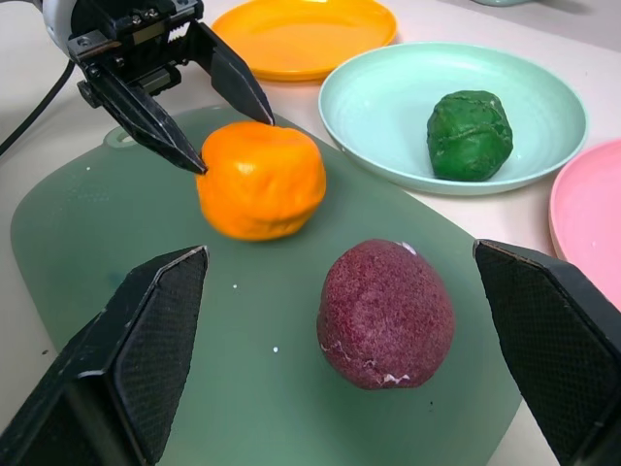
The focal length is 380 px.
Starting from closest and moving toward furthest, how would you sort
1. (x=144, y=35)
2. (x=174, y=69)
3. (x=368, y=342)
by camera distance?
(x=368, y=342) < (x=144, y=35) < (x=174, y=69)

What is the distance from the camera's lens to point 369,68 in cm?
34.2

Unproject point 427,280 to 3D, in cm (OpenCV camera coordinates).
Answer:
(4.9, 1.9, 15.3)

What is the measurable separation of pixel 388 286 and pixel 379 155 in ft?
0.494

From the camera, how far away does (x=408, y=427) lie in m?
0.161

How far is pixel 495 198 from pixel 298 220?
0.431ft

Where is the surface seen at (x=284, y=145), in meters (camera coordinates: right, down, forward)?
(-0.011, -0.044, 0.194)

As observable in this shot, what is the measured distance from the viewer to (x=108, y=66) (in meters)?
0.179

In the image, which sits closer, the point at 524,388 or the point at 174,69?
the point at 524,388

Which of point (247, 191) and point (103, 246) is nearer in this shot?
point (247, 191)

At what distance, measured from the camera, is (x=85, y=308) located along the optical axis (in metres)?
0.208

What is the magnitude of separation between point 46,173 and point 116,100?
0.520 ft

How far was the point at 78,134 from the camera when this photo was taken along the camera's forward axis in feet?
1.045

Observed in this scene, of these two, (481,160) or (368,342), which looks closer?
(368,342)

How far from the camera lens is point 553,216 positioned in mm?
207

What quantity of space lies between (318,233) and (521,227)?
121 millimetres

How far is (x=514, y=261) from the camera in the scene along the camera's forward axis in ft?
0.266

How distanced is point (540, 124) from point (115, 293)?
30.9 centimetres

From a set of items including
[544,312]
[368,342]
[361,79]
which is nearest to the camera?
[544,312]

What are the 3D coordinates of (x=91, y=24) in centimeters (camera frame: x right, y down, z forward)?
(-9.8, -9.5, 17.4)

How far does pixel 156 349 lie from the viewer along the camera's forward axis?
0.224 feet

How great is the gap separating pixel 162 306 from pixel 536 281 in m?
0.072

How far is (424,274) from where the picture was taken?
0.511 ft
